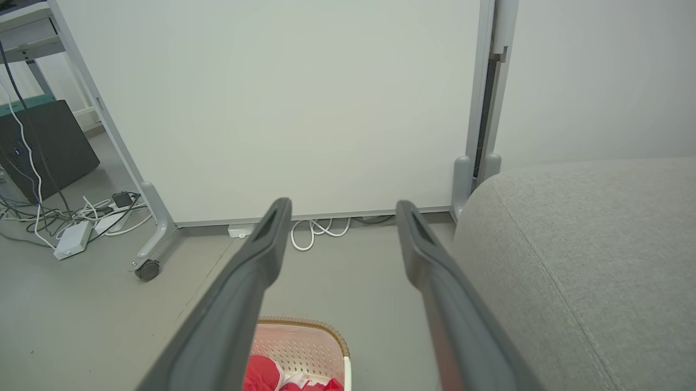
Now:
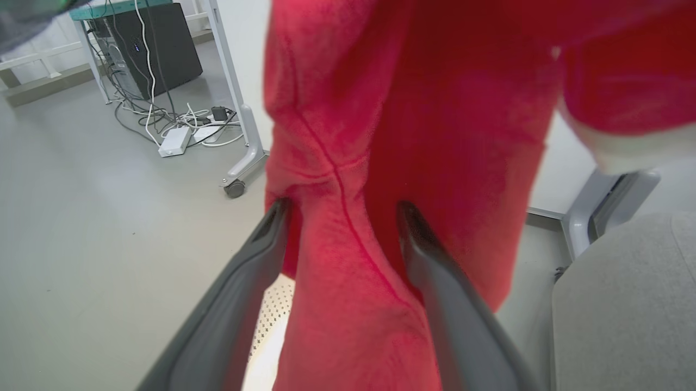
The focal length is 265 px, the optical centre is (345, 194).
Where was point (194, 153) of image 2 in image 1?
[98, 246]
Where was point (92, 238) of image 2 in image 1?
out of view
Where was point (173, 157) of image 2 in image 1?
[73, 257]
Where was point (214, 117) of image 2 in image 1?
[116, 204]
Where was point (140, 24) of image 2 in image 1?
[17, 126]
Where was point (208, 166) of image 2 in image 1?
[115, 256]
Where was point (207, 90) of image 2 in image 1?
[107, 180]
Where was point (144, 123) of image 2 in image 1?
[33, 229]
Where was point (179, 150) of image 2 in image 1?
[79, 247]
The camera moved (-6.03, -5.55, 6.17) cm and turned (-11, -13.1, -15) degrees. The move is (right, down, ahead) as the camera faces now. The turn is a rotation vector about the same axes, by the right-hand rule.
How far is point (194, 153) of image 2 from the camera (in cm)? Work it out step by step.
Same point in image 1: (98, 246)
Lens distortion: too large to triangulate
Depth by eye ≈ 109.6 cm
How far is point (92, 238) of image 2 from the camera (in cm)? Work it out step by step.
Same point in image 1: out of view, so can't triangulate
Depth by eye ≈ 76.7 cm
